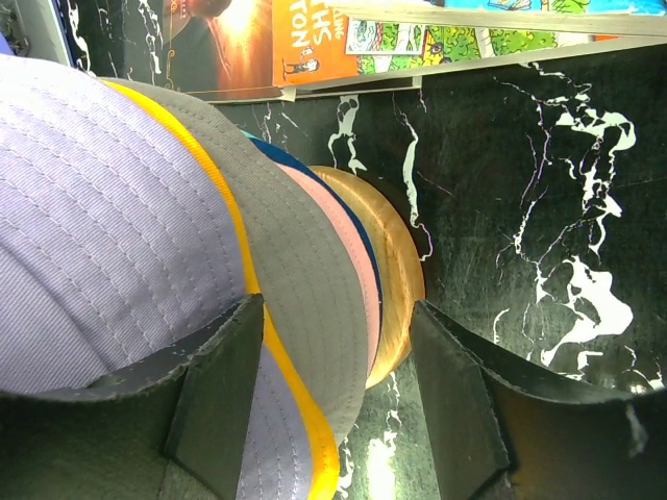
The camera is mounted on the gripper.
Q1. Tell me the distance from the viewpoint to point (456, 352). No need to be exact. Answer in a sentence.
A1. I'd estimate 93 millimeters.

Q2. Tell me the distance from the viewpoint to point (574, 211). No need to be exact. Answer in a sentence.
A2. I'd estimate 185 millimeters.

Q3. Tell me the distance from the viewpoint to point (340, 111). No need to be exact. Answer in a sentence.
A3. I'd estimate 251 millimeters.

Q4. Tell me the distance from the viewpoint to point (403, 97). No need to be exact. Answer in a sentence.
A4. I'd estimate 224 millimeters.

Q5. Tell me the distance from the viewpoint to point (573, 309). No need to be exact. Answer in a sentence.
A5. I'd estimate 195 millimeters.

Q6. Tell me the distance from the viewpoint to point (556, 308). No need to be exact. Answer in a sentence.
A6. I'd estimate 199 millimeters.

